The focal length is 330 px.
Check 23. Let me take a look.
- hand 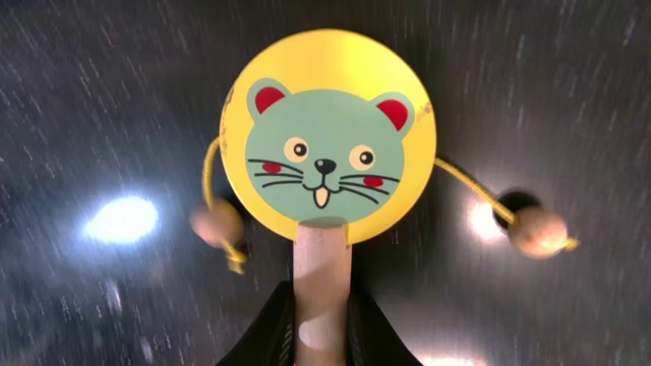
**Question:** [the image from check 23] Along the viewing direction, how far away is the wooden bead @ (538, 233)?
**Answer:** Around 7.9 cm.

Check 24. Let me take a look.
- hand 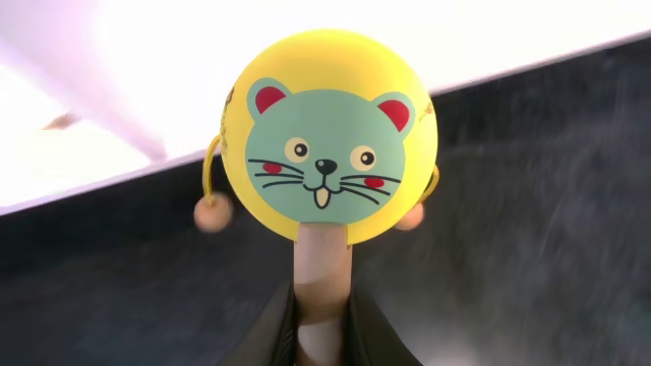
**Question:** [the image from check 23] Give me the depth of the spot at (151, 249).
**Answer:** 10.1 cm from the camera.

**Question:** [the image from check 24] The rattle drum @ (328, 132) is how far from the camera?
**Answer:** Estimated at 6.9 cm.

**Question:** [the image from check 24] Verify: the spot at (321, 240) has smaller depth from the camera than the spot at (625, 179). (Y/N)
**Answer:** Y

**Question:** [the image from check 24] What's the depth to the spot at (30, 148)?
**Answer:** That's 20.2 cm.

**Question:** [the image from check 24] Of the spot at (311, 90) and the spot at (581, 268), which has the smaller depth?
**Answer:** The spot at (311, 90), it seems.

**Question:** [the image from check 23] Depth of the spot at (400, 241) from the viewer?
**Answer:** About 9.0 cm.

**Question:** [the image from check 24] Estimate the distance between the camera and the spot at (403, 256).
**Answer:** Estimated at 26.4 cm.

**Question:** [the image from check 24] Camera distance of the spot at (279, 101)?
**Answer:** It's 7.0 cm away.

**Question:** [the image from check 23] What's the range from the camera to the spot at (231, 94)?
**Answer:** I'd say 7.2 cm.

